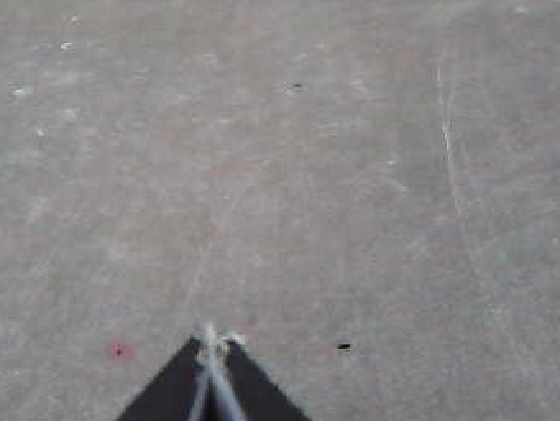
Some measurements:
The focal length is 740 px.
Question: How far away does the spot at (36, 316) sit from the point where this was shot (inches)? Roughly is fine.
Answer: 12 in

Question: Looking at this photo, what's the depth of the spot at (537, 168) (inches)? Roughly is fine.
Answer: 16 in

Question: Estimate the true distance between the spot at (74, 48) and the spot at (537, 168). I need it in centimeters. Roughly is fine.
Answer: 34 cm

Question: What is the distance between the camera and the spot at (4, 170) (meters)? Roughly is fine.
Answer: 0.40 m

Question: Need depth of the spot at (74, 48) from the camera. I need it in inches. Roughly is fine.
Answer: 22 in

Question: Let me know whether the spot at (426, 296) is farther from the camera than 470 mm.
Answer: no

